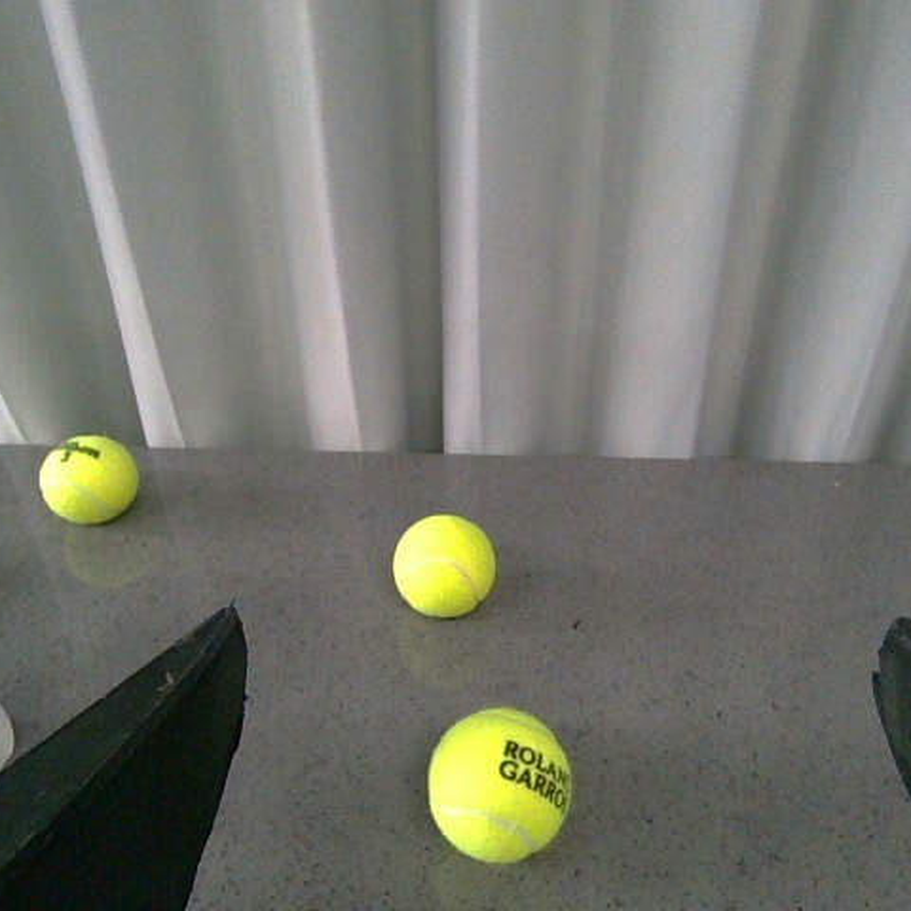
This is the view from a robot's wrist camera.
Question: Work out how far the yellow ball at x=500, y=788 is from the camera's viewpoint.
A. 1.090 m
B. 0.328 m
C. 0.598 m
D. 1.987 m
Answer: B. 0.328 m

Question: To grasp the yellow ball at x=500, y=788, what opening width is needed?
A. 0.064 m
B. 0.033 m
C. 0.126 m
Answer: A. 0.064 m

